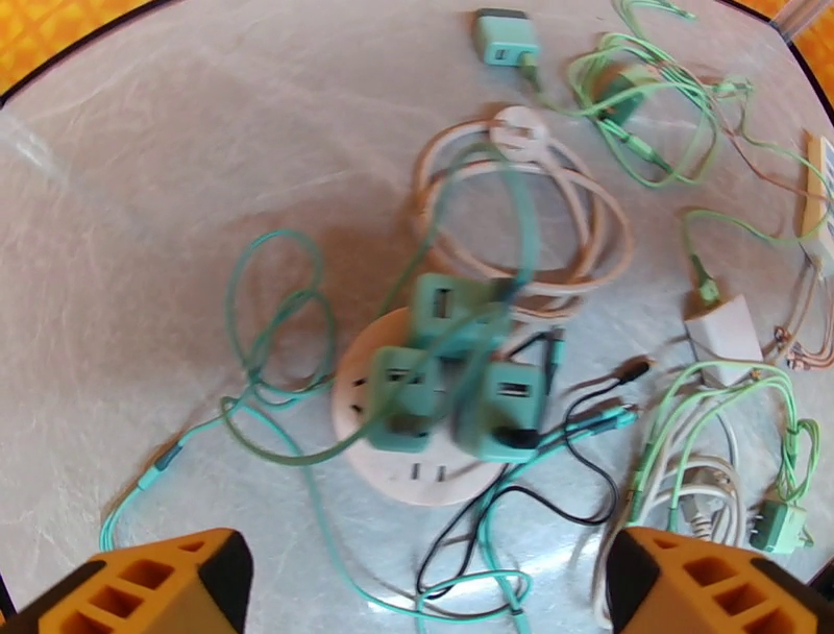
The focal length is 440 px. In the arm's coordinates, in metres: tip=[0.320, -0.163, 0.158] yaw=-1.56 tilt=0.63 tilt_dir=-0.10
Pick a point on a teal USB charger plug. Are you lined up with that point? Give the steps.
Teal USB charger plug: pixel (403, 425)
Where the gripper would land, going straight down: (406, 469)
Offset right in the image ≈ -0.004 m
Offset up in the image ≈ 0.024 m
Image right, in the arm's axes = (cos(yaw), sin(yaw)) = (cos(-1.56), sin(-1.56)) = (0.011, -1.000)
Image up, in the arm's axes = (-sin(yaw), cos(yaw)) = (1.000, 0.011)
Move = offset right × image right + offset up × image up = -0.004 × (0.011, -1.000) + 0.024 × (1.000, 0.011) = (0.024, 0.004) m
Target = tip + move = (0.320, -0.163) + (0.024, 0.004) = (0.344, -0.159) m
Distance to move = √(0.024² + 0.004²) = 0.024 m
Lined up (within 0.02 m)? 0.024 ≥ 0.02, so no
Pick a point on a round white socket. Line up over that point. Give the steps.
Round white socket: pixel (438, 477)
Where the gripper would land, going straight down: (406, 469)
Offset right in the image ≈ 0.016 m
Offset up in the image ≈ -0.004 m
Image right, in the arm's axes = (cos(yaw), sin(yaw)) = (cos(-1.56), sin(-1.56)) = (0.011, -1.000)
Image up, in the arm's axes = (-sin(yaw), cos(yaw)) = (1.000, 0.011)
Move = offset right × image right + offset up × image up = 0.016 × (0.011, -1.000) + (-0.004) × (1.000, 0.011) = (-0.004, -0.016) m
Target = tip + move = (0.320, -0.163) + (-0.004, -0.016) = (0.316, -0.179) m
Distance to move = √((-0.004)² + (-0.016)²) = 0.016 m
Lined up before moving (within 0.02 m)? 0.016 < 0.02, so yes
